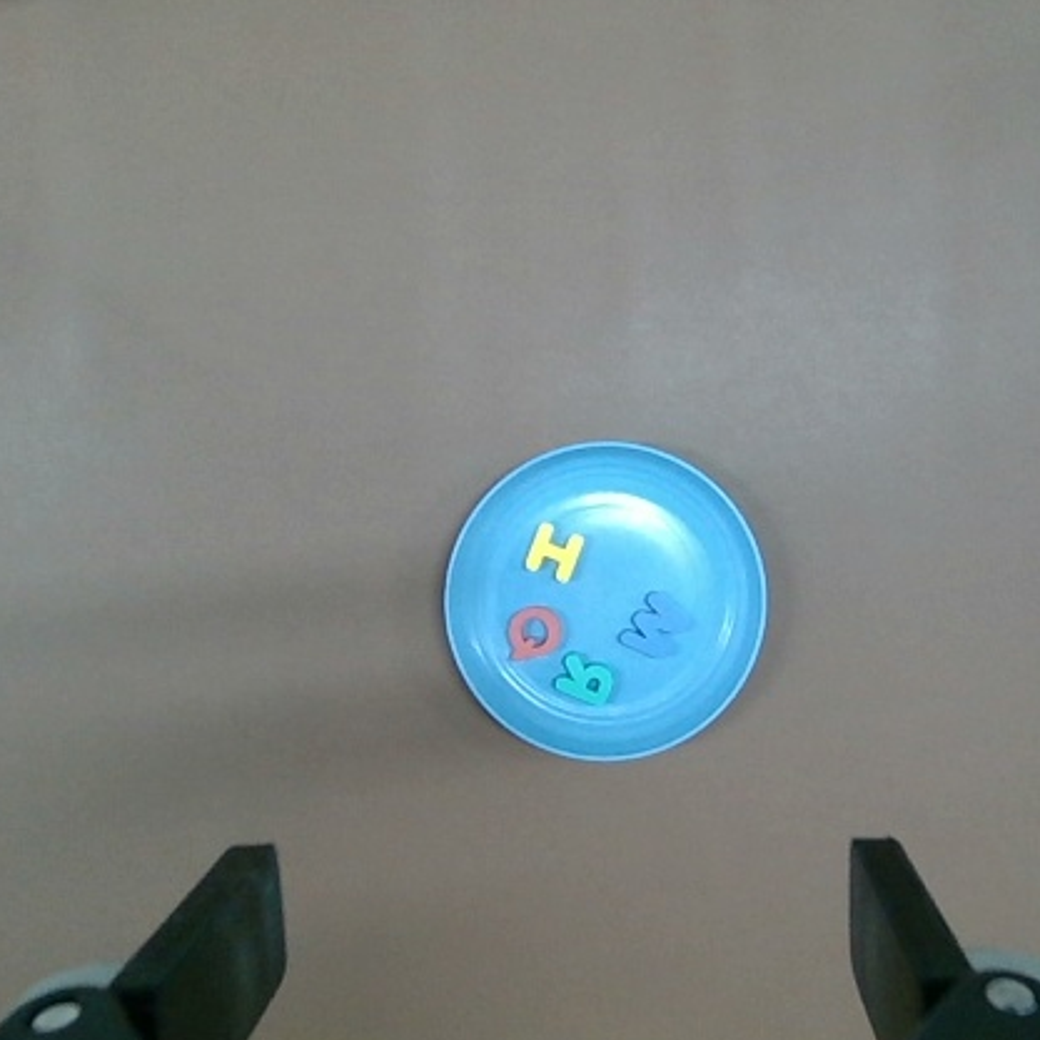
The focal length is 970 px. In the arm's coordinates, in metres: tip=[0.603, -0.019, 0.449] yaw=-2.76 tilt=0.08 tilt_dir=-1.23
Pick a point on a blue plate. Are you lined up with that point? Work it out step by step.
Blue plate: pixel (607, 572)
Spot straight below the gripper: (606, 569)
Offset right in the image ≈ 0.001 m
Offset up in the image ≈ -0.001 m
Image right, in the arm's axes = (cos(yaw), sin(yaw)) = (cos(-2.76), sin(-2.76)) = (-0.928, -0.372)
Image up, in the arm's axes = (-sin(yaw), cos(yaw)) = (0.372, -0.928)
Move = offset right · image right + offset up · image up = 0.001 · (-0.928, -0.372) + (-0.001) · (0.372, -0.928) = (-0.001, 0.001) m
Target = tip + move = (0.603, -0.019) + (-0.001, 0.001) = (0.602, -0.018) m
Length of the move = √((-0.001)² + 0.001²) = 0.001 m
Lined up (within 0.02 m)? 0.001 < 0.02, so yes
